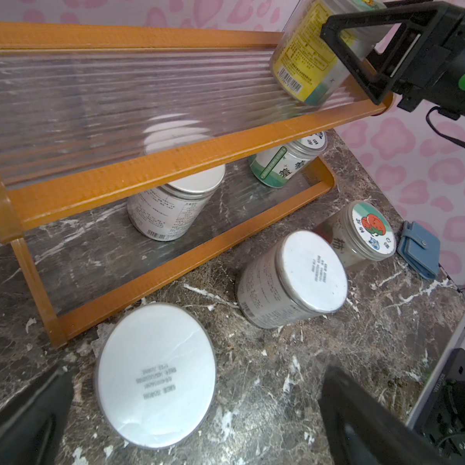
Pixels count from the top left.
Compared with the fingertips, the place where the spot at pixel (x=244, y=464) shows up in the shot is lower.
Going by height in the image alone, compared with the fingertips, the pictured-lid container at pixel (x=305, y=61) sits higher.
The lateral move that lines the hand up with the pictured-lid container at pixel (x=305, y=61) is 11.5 cm to the right.
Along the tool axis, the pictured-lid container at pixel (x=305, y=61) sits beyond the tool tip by 25.2 cm.
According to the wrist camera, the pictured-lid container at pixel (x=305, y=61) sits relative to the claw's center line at 11.4 cm up.
